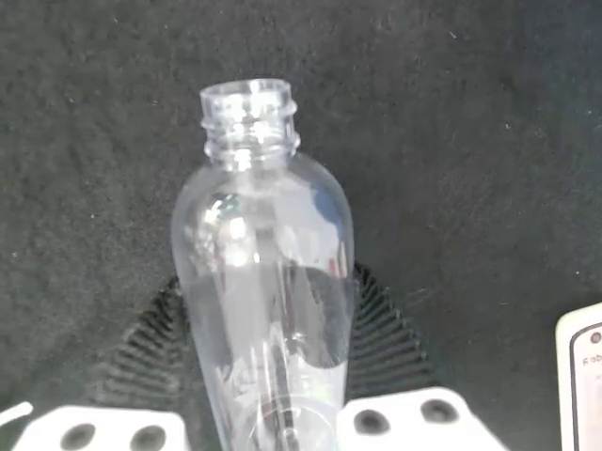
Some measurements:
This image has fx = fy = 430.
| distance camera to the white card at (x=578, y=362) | 17.9 cm. |
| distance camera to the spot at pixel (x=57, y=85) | 13.6 cm. |
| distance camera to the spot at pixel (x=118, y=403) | 8.2 cm. |
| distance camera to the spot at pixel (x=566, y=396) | 18.4 cm. |
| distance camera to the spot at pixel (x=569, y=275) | 17.7 cm. |
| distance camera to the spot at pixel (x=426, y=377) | 8.7 cm. |
